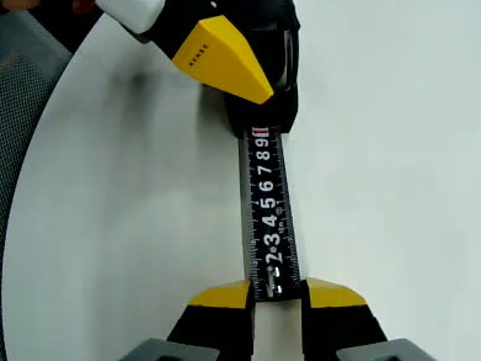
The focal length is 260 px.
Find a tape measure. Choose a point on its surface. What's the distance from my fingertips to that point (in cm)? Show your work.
Where the fingertips would meet: pixel (275, 278), depth ~ 12.5 cm
Tape measure: pixel (273, 263), depth ~ 11.7 cm
Forward = object depth - fingertip depth = 11.7 - 12.5 = -0.8 cm
Right of the fingertips ~ -0.1 cm
Down from the fingertips ~ -1.2 cm
Distance = sqrt(forward**2 + right**2 + down**2) = sqrt((-0.8)**2 + (-0.1)**2 + (-1.2)**2) = 1.4 cm
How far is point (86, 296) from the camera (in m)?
0.115
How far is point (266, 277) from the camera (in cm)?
11.3
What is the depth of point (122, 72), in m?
0.212
